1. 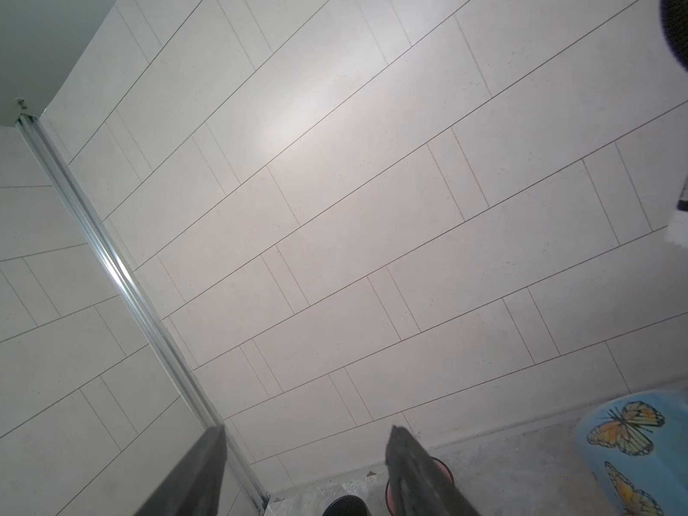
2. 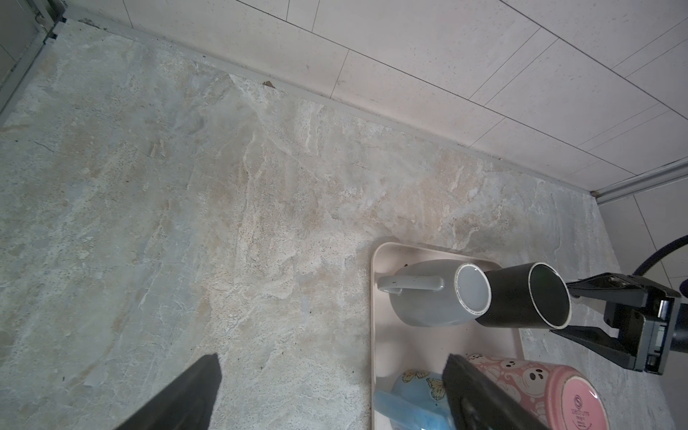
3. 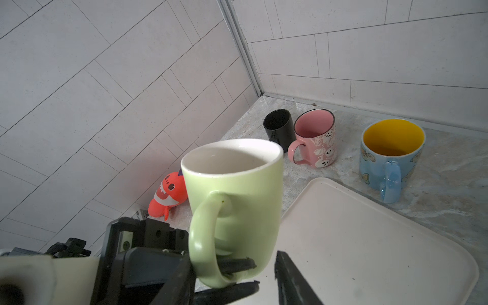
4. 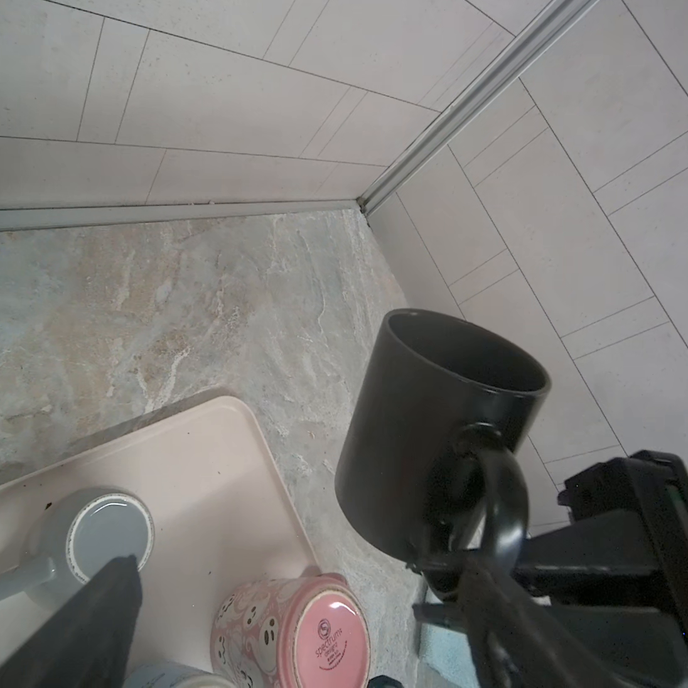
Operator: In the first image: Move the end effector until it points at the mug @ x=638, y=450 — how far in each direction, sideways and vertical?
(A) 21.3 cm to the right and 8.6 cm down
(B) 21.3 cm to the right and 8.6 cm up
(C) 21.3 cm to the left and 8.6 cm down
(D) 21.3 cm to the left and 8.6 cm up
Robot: (A)
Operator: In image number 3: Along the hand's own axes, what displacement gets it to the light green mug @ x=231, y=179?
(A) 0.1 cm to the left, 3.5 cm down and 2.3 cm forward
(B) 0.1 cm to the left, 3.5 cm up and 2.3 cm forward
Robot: (B)
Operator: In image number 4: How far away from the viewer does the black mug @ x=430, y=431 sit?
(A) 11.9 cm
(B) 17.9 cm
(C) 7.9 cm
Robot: (B)
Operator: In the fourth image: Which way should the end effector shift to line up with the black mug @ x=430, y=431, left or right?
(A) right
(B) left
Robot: (A)
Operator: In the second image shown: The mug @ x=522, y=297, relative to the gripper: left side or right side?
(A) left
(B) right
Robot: (B)
